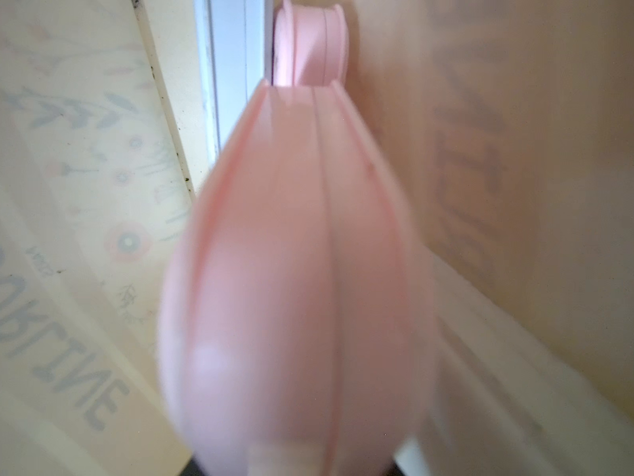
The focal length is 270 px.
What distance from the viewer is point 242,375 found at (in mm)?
62

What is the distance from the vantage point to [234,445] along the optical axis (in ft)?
0.200

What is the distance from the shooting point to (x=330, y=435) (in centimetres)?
6.7

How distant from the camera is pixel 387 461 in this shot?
0.066 meters

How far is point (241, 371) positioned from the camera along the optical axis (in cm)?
6.2

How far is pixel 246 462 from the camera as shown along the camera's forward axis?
0.061 metres
